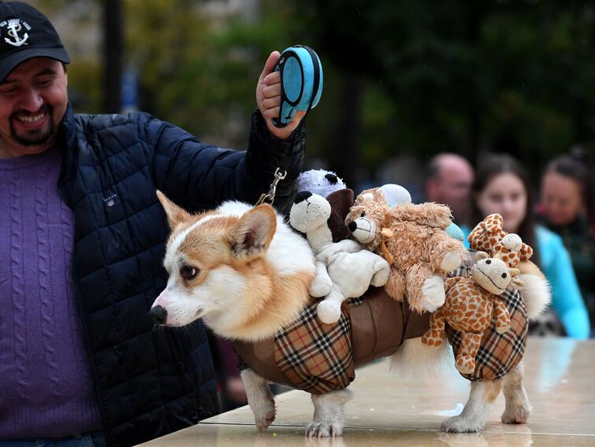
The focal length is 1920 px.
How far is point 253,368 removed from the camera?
630 cm

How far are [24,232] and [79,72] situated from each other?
138 ft

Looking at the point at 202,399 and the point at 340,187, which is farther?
the point at 202,399

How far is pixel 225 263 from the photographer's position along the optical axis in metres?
5.94

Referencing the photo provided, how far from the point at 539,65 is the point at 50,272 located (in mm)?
22962

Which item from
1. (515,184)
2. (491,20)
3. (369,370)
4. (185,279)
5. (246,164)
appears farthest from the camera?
(491,20)

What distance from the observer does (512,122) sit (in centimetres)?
4150

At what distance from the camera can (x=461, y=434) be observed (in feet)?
21.1

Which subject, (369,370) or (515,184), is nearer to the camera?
(369,370)

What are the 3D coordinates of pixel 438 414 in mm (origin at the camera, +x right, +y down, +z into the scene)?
(546, 736, 7414)

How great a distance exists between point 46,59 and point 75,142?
0.37 meters

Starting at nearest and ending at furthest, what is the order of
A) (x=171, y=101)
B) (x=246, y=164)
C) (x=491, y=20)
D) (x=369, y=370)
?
(x=246, y=164) → (x=369, y=370) → (x=491, y=20) → (x=171, y=101)

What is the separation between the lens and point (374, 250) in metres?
6.22

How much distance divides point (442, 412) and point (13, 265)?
71.0 inches

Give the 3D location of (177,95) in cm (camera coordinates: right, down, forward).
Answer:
(-295, -315, 4719)

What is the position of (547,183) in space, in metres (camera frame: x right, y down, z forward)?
(2.15, -0.35, 16.55)

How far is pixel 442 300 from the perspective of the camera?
19.8ft

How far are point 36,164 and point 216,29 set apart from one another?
48.6m

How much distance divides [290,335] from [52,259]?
197 cm

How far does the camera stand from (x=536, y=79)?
2978 cm

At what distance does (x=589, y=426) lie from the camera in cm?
691

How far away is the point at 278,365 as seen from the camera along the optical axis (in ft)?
19.9

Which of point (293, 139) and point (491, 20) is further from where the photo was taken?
point (491, 20)
